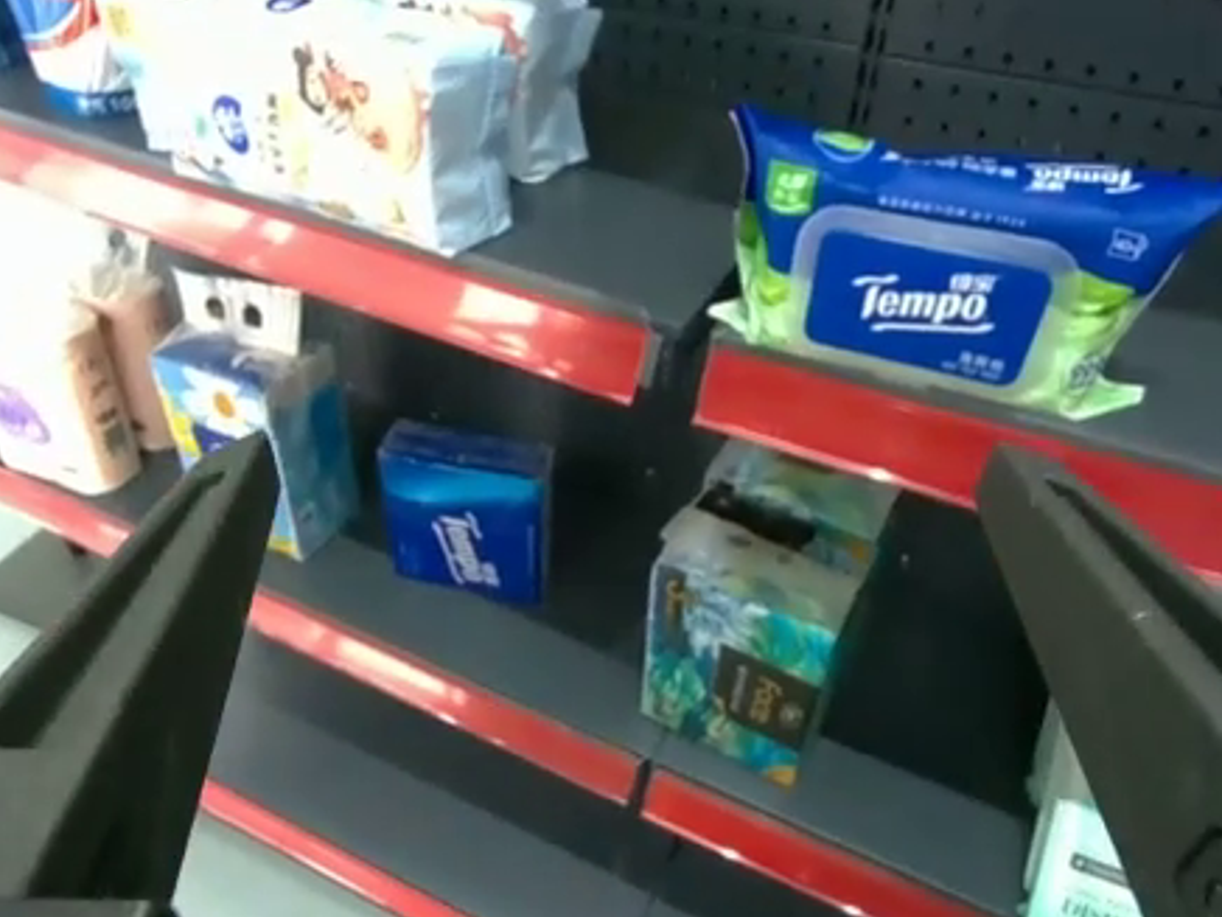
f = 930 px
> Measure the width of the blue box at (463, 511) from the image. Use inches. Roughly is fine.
Roughly 6 inches.
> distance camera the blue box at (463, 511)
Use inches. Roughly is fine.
Maybe 33 inches.
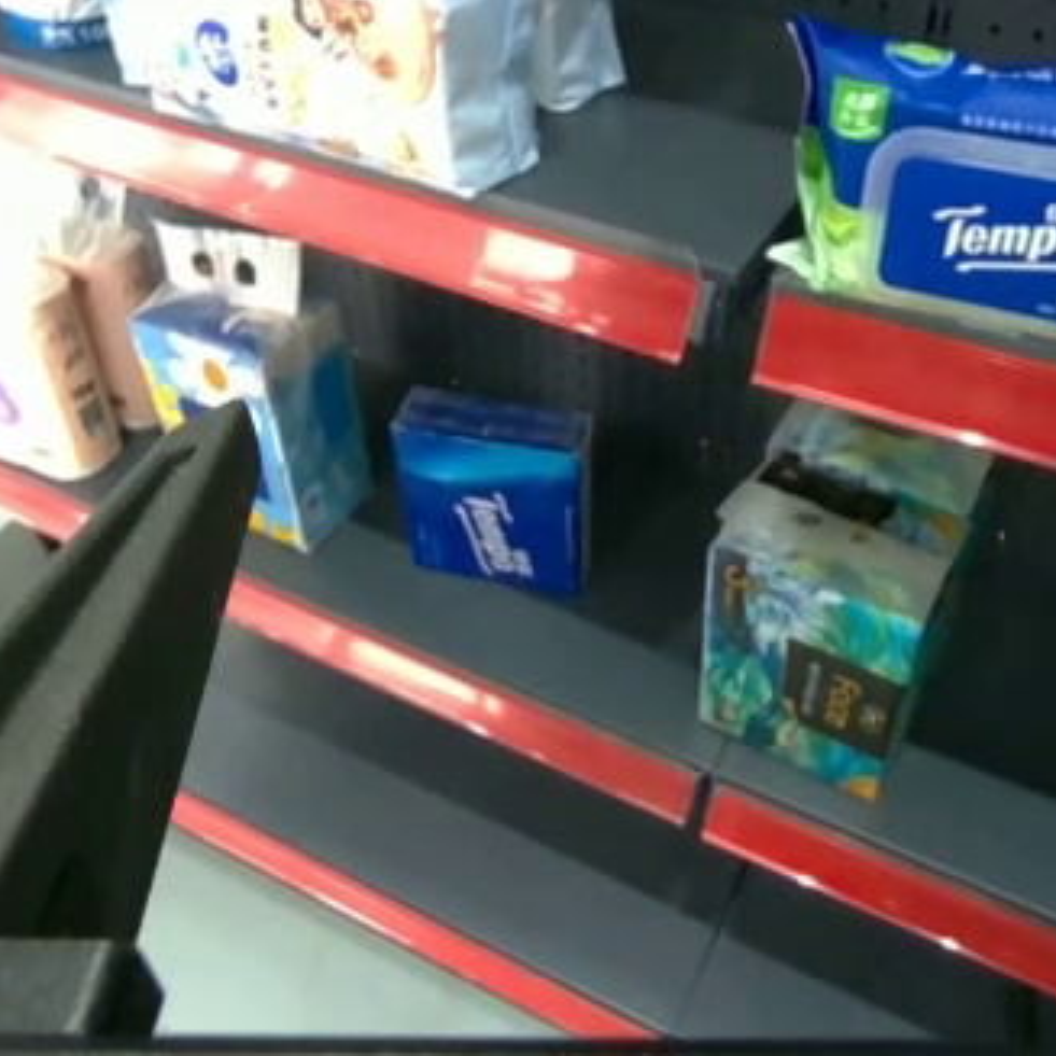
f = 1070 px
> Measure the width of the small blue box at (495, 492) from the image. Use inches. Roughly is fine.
Roughly 6 inches.
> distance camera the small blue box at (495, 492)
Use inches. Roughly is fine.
Maybe 33 inches.
